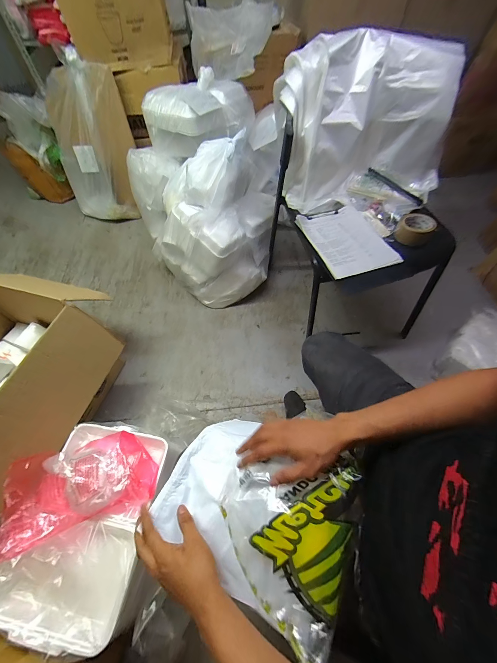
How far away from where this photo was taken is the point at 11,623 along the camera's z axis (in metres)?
0.53

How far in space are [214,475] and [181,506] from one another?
6.7cm

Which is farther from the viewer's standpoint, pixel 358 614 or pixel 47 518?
pixel 47 518

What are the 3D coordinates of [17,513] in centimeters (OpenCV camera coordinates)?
(-51.5, 40.5, 58.1)

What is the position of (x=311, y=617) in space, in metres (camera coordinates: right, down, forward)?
(0.079, 0.359, 0.329)

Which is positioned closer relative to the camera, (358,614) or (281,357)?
(358,614)

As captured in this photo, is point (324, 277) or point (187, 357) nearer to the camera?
point (324, 277)

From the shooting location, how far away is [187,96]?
1051 mm

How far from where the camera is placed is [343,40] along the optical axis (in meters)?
0.72

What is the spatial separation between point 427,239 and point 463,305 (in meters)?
0.75

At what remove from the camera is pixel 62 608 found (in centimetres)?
54.0

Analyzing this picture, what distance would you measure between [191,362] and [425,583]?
37.07 inches

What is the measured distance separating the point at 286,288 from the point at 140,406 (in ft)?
2.80

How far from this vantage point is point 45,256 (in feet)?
5.17

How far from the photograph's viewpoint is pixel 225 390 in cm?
103.0

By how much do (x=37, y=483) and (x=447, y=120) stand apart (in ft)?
4.99

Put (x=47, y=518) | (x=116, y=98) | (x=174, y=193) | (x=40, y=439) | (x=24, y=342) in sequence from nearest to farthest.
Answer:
(x=47, y=518) < (x=40, y=439) < (x=24, y=342) < (x=174, y=193) < (x=116, y=98)

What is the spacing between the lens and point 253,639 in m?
0.29

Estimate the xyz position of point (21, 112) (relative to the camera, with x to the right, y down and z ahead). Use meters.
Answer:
(-1.201, -1.160, 1.385)

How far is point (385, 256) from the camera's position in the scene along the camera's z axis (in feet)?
2.56

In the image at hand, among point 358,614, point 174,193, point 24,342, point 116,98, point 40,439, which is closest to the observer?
point 358,614

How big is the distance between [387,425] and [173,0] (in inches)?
103.33

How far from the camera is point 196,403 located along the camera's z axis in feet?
3.31
